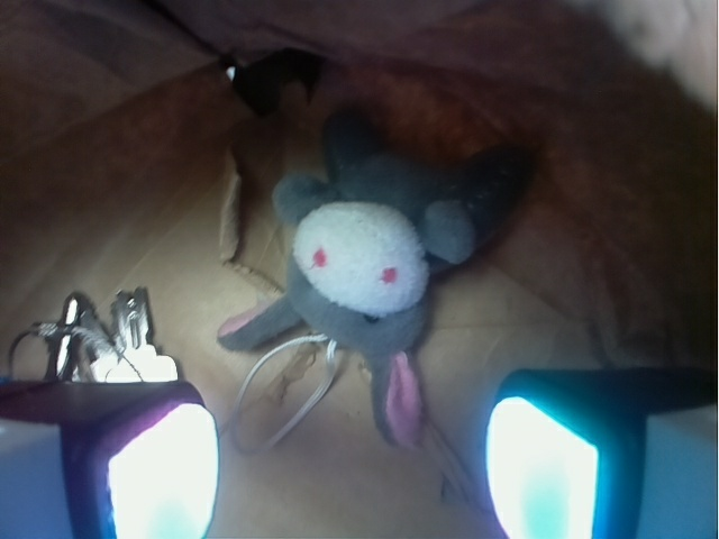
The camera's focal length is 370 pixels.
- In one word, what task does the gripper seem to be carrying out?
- Grasping
- Distance, the gray animal at [360, 264] to the spot at [237, 505]? Roughly is fine.
- My estimate is 8 cm.
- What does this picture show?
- A gripper with two glowing fingertips reaches into what looks like a brown paper bag holding a gray plush animal with a white muzzle and pink inner ears, with some metal keys at the left.
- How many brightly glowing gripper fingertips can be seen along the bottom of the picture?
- Two fingertips
